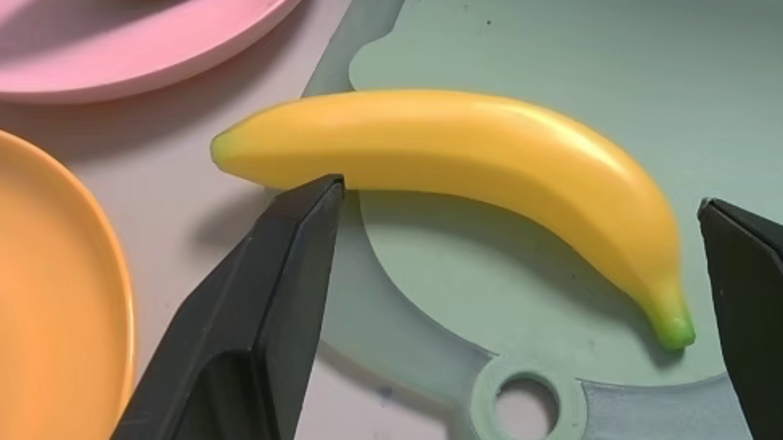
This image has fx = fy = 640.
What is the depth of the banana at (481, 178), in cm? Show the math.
True span ~ 13.0 cm
Edge pixels: (292, 103), (679, 257)
Span in pixels = sqrt((679 - 292)**2 + (257 - 103)**2) = 417 px
Distance from the camera = focal length * true span / span in pixels = 640 * 13.0 / 417 = 20.0 cm
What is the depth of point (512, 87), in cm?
25.4
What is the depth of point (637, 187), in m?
0.196
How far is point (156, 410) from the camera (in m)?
0.070
